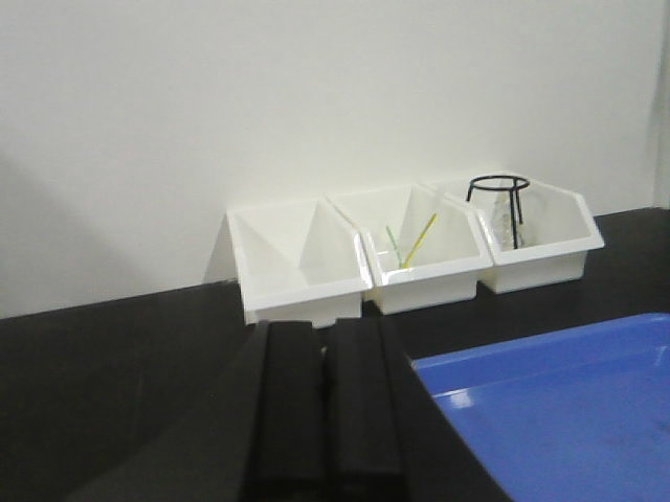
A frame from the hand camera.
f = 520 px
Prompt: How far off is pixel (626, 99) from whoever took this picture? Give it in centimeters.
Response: 88.7 cm or so.

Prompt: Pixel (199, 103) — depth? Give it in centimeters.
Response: Looks like 72.1 cm.

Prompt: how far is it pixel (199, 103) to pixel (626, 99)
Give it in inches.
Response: Around 28.1 in, point to point.

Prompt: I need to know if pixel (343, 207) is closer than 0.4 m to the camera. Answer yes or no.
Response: No.

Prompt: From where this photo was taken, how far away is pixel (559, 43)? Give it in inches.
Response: I'd estimate 32.6 in.

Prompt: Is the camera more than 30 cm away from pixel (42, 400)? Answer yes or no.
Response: Yes.

